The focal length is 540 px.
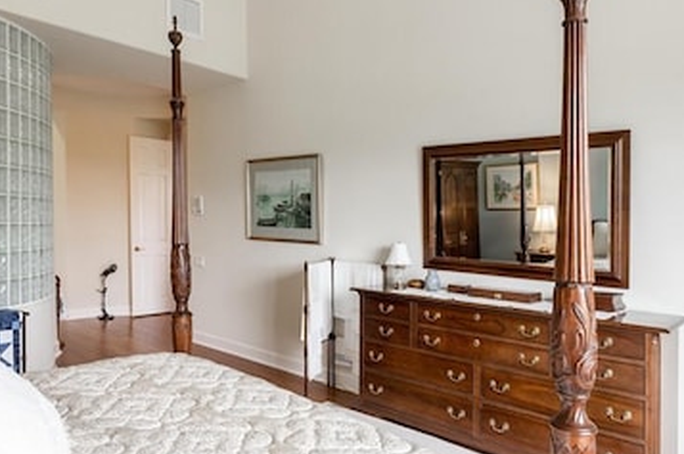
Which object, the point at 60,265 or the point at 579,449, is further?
the point at 60,265

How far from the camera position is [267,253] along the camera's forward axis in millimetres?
4643

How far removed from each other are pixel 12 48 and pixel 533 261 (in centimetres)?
355

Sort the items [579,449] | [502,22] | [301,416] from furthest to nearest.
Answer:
1. [502,22]
2. [301,416]
3. [579,449]

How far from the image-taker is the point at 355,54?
13.1 ft

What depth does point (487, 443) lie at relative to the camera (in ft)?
9.22

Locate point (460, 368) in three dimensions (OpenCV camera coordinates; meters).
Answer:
(0.63, 0.77, 2.93)

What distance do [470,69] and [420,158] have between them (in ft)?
2.04

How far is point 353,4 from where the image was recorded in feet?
13.2

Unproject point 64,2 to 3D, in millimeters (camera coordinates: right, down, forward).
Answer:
(-1884, -1512, 3557)

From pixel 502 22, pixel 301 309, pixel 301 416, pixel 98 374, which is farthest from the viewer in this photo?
pixel 301 309

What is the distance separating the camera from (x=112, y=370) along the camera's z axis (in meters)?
1.96

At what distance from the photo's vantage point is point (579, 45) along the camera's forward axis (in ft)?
4.49

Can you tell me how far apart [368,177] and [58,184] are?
424 cm

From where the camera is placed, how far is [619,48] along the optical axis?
9.31 feet

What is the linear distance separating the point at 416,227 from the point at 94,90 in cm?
456

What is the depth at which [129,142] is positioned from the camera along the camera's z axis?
6785 mm

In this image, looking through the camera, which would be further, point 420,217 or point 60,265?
point 60,265

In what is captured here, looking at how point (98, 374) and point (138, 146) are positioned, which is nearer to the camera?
point (98, 374)

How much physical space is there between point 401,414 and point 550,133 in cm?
182

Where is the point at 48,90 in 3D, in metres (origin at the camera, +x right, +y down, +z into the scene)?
(-2.25, -1.04, 4.01)

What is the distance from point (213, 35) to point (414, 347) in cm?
312

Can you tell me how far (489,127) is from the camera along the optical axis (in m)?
3.30
